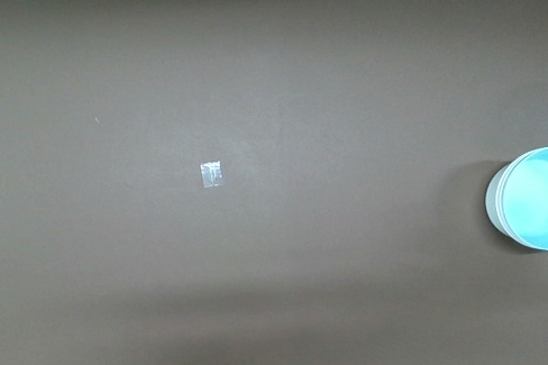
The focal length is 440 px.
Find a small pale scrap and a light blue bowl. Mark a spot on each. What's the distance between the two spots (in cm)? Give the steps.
Small pale scrap: at (212, 178), depth ≈ 55.4 cm
Light blue bowl: at (537, 197), depth ≈ 53.8 cm
Difference in the image plane ≈ 40.6 cm
Depth difference = 55.4 - 53.8 = 1.6 cm
Distance = √(difference in the image plane² + depth difference²) = √(40.6² + 1.6²) = 40.6 cm
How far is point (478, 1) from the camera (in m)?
0.531
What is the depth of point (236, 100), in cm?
54.7
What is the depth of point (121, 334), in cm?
57.0
